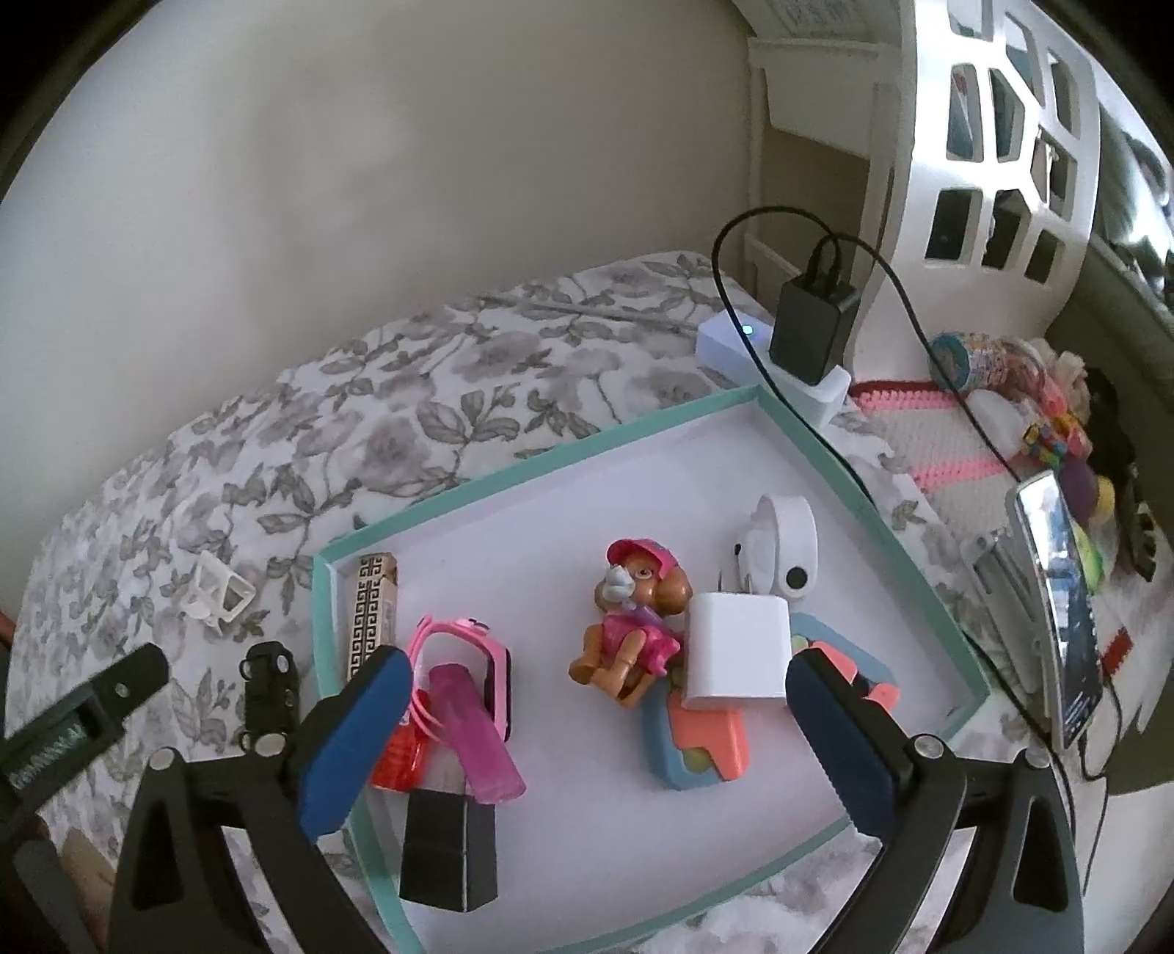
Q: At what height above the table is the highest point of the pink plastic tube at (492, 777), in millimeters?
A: Its top is 49 mm up.
